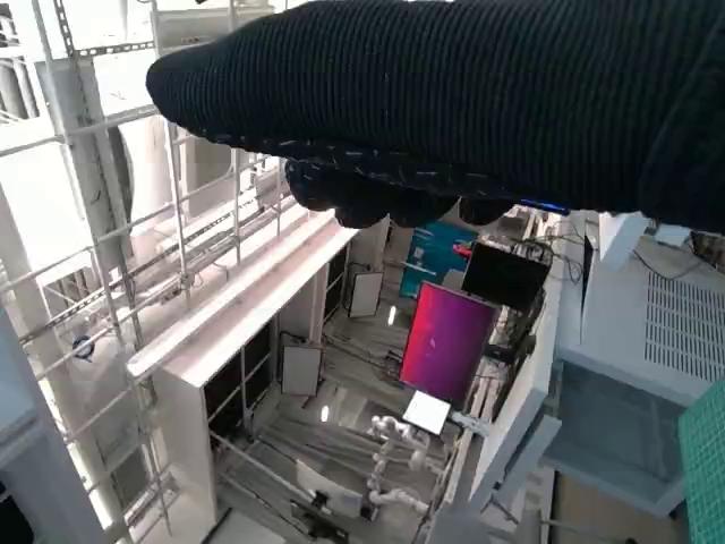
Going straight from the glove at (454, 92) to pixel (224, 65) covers 3.9 cm.
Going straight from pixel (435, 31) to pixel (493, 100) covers 1.2 cm.
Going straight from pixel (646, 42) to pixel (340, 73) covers 3.9 cm.
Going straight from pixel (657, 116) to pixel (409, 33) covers 3.3 cm.
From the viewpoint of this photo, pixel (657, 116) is 5.4 cm away.
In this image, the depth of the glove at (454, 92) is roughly 6.2 cm.
